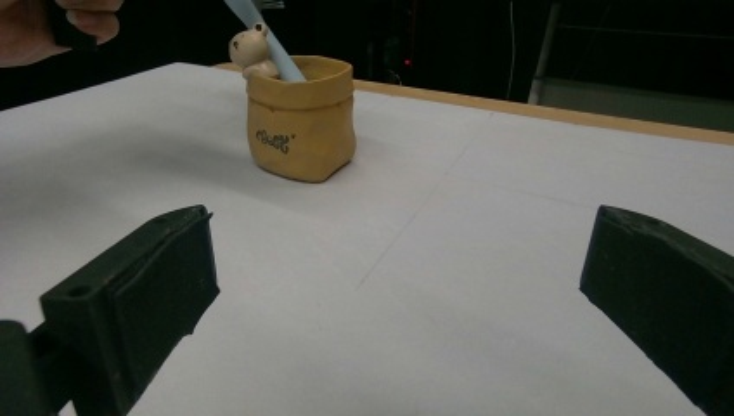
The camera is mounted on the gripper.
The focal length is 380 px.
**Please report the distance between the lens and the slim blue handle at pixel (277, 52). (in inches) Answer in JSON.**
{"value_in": 10.4}

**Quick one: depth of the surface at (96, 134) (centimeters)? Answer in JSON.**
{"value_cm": 37.6}

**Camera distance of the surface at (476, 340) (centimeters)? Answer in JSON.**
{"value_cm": 16.8}

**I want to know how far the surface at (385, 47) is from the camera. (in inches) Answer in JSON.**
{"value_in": 73.1}

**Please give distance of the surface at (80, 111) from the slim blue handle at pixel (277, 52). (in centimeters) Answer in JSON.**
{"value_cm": 31.6}

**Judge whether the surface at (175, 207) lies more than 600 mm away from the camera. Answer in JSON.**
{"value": false}

